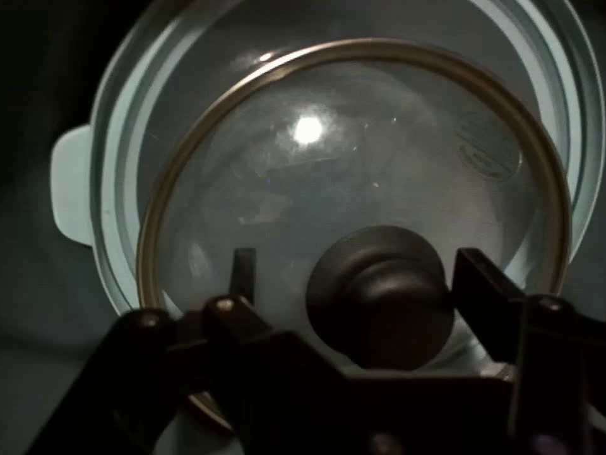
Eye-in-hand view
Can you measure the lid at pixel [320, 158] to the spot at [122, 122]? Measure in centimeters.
7.7
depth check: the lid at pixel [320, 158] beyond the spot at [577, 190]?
Nope.
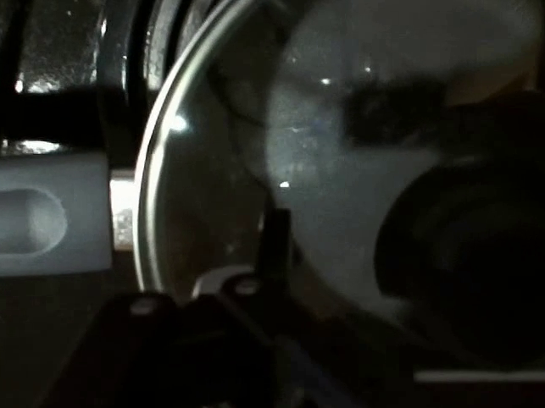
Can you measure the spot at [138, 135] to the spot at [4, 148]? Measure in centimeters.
5.7
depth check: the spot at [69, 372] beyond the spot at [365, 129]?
Nope.
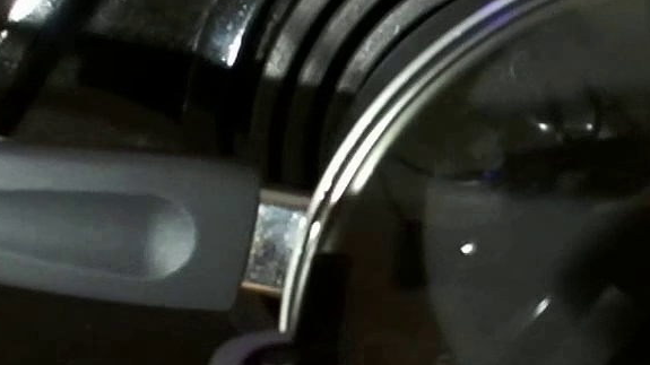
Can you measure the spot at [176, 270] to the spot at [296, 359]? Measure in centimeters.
7.0
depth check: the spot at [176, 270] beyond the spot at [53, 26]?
Nope.
